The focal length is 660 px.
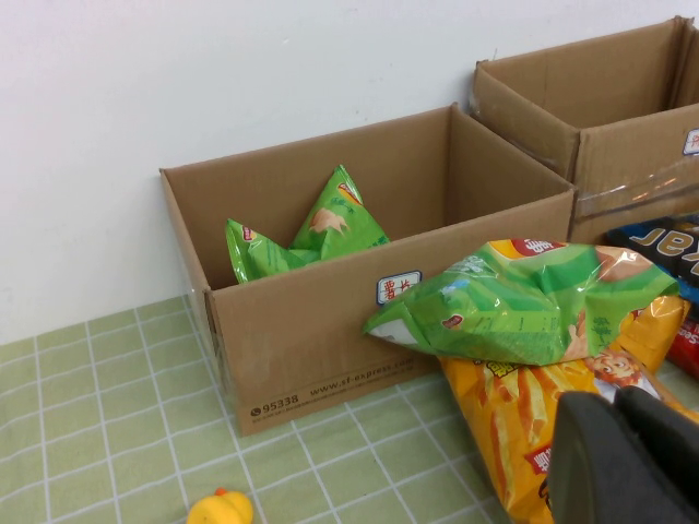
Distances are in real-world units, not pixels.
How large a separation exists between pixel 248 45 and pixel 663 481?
1.909 ft

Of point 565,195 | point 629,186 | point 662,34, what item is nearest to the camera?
point 565,195

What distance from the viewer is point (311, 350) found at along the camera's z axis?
513 mm

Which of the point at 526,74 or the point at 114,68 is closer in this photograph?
the point at 114,68

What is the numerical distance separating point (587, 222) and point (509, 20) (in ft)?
0.771

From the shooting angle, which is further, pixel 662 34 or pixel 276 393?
pixel 662 34

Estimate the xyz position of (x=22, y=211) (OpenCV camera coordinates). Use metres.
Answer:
(-0.294, -0.055, 0.605)

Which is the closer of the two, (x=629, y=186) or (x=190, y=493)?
(x=190, y=493)

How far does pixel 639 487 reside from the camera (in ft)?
0.263

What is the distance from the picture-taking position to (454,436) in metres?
0.538

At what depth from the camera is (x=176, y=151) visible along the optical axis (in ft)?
2.060

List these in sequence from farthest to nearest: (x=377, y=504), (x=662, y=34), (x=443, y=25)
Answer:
(x=662, y=34), (x=443, y=25), (x=377, y=504)

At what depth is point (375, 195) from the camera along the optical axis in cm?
72.0

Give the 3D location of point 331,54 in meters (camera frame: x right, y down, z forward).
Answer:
(-0.014, -0.208, 0.633)

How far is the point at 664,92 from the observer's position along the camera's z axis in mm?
786

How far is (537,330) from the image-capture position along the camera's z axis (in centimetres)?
42.9

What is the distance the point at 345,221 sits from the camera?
2.037 ft

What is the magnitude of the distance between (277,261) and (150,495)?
213 millimetres

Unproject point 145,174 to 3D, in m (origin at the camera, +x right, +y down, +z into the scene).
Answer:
(-0.190, -0.092, 0.629)

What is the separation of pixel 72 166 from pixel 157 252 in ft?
0.397

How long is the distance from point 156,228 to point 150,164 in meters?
0.070

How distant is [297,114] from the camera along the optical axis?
0.654 meters

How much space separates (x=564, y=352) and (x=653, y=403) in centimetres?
36.1
